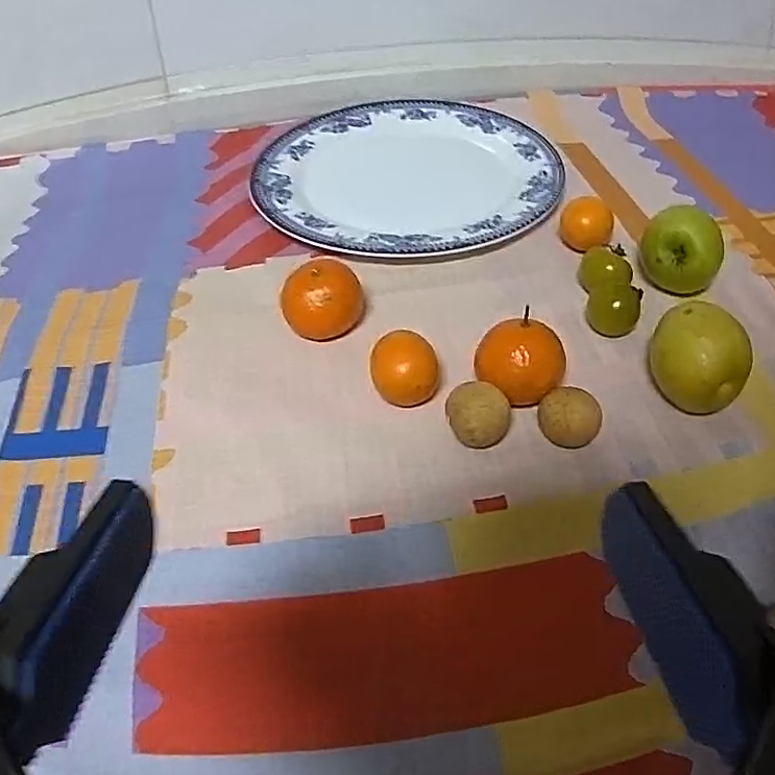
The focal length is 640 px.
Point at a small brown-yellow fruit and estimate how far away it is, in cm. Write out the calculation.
Position in the image: (480, 415)
Edges: (464, 383), (494, 443)
Span in the image = sqrt((494 - 464)^2 + (443 - 383)^2) = 67 px
Physical span: about 2.9 cm
Depth = focal length * physical span / span in the image = 640 * 2.9 / 67 = 27.7 cm
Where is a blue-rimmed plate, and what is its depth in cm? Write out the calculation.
Position in the image: (376, 179)
Edges: (250, 179), (563, 179)
Span in the image = 563 - 250 = 313 px
Physical span: about 21.8 cm
Depth = focal length * physical span / span in the image = 640 * 21.8 / 313 = 44.6 cm
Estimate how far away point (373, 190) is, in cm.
43.9
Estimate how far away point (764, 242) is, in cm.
37.5
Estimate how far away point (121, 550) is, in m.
0.089
